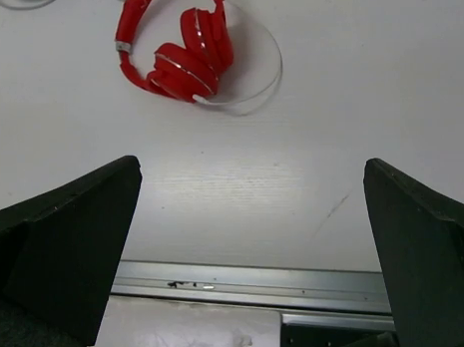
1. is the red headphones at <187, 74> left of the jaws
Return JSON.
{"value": true}
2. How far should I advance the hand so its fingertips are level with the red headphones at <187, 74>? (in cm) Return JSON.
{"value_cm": 25.1}
